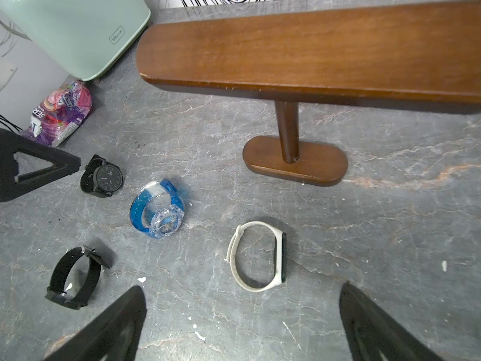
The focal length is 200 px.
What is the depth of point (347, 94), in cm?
11.4
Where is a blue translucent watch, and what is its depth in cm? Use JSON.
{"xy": [166, 218], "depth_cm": 24.3}
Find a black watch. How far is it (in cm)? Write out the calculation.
Position in the image: (102, 178)
Edges: (85, 170), (117, 189)
Span in pixels = √((117 − 85)² + (189 − 170)²) = 37 px
True span ≈ 6.0 cm
Distance = focal length × true span ÷ span in pixels = 200 × 6.0 ÷ 37 = 32.4 cm
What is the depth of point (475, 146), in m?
0.21
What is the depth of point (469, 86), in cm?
9.2
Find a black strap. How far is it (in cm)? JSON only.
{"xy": [56, 295], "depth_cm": 23.7}
